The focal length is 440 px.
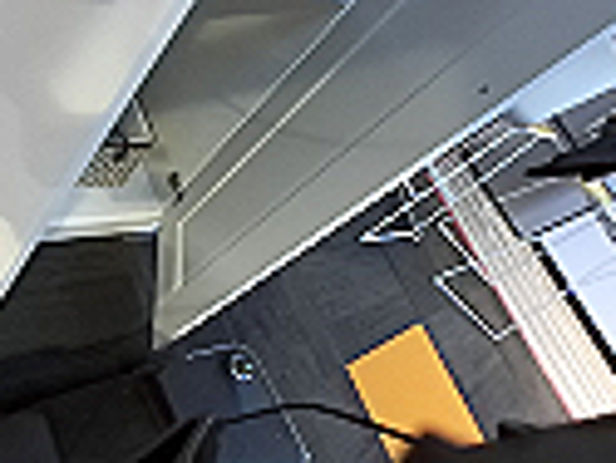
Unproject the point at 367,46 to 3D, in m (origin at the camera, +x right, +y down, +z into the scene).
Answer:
(0.095, -0.300, 0.734)

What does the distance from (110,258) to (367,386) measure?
3.161 feet

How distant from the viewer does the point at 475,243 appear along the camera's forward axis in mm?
2803

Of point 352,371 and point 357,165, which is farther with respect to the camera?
point 352,371

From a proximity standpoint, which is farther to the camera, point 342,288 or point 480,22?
point 342,288

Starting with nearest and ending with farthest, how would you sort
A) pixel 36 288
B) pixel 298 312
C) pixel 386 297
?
pixel 36 288, pixel 298 312, pixel 386 297

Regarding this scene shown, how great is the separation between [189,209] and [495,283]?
2.224 metres

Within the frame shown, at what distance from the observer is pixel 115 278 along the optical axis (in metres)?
1.123

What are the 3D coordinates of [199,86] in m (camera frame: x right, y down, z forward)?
(-0.272, -0.363, 1.096)

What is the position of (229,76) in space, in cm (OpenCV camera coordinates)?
(-18.3, -35.8, 101.8)

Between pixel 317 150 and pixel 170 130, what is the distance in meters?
0.582

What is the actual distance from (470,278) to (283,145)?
207.0 centimetres

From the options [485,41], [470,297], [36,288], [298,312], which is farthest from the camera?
[470,297]

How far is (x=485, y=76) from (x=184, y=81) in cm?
80.3

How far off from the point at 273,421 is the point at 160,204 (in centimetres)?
69.6

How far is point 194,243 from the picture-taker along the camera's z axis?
104.4cm

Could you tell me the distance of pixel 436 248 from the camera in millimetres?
2528

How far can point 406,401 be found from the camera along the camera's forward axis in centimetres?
165.4

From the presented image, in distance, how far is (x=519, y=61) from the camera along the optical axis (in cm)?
53.9

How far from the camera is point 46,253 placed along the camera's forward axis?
1.026 m

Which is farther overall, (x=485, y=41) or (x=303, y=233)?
(x=303, y=233)

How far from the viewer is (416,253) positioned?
92.23 inches

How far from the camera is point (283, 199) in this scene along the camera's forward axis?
0.814 metres
